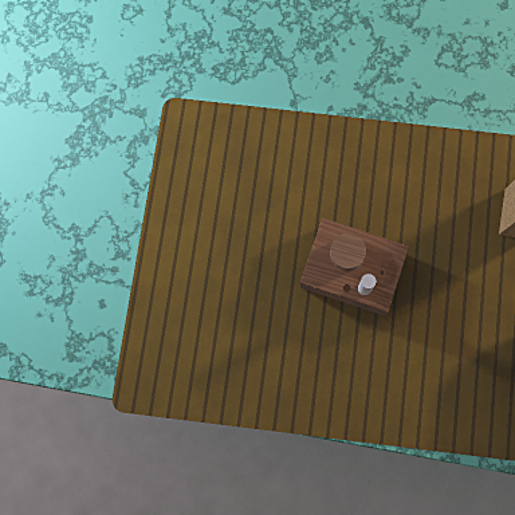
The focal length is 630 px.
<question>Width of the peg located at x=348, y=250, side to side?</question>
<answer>1.6 inches</answer>
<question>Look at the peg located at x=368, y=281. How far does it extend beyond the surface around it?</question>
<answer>2.3 inches</answer>
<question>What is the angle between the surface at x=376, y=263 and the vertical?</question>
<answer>89°</answer>
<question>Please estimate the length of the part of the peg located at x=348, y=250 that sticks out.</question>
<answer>0.8 inches</answer>
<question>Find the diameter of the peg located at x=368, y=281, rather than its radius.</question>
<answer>0.6 inches</answer>
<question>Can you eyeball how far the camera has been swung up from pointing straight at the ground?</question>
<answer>12°</answer>
